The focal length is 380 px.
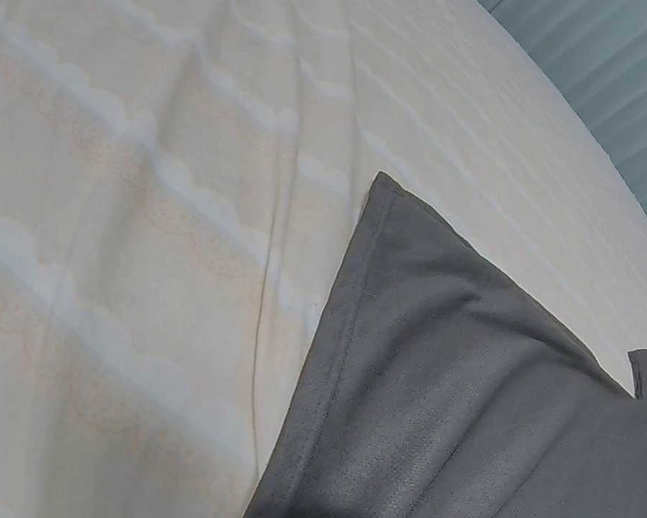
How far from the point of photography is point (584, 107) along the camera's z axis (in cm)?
127.0

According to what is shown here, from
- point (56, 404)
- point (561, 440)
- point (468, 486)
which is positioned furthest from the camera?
point (561, 440)

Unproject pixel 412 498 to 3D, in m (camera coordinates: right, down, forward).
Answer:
(0.037, 0.103, 0.138)

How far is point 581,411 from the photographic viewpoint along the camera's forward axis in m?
0.237

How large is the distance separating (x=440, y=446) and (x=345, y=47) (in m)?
0.321

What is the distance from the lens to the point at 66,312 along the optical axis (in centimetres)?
12.6

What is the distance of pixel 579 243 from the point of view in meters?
0.435

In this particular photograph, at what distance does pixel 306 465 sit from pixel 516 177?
1.317ft

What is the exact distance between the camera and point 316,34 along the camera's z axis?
315 mm

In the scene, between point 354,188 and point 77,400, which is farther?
point 354,188

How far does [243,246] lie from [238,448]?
9.0 cm

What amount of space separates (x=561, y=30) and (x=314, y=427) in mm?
1651

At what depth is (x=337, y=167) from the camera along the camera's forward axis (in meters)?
0.233

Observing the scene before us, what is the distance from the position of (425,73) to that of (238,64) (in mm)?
247

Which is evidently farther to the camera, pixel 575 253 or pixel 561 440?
pixel 575 253

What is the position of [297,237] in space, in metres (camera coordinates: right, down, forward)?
(-0.013, -0.011, 0.193)

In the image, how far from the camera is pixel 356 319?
0.178 metres

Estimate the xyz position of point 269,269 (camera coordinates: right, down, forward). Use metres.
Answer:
(-0.025, 0.005, 0.177)

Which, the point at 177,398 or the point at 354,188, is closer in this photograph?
the point at 177,398

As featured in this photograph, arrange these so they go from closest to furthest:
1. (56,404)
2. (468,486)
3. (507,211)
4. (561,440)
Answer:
1. (56,404)
2. (468,486)
3. (561,440)
4. (507,211)

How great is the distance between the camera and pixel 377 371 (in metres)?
0.169

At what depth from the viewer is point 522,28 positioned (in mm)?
1240

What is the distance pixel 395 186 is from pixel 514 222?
0.171 meters
